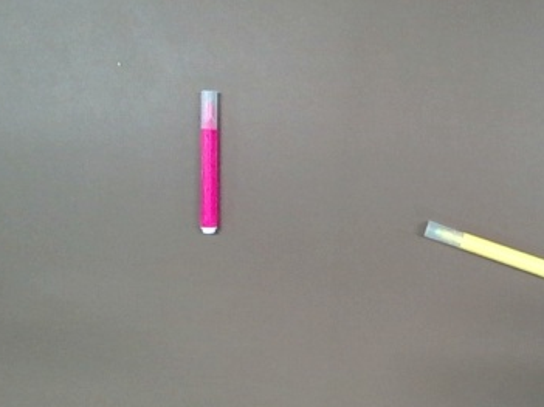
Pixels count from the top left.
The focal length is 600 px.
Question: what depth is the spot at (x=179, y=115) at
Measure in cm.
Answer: roughly 58.5 centimetres

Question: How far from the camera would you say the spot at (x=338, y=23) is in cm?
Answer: roughly 55.4 centimetres

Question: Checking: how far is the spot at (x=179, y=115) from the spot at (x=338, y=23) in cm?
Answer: roughly 17.2 centimetres

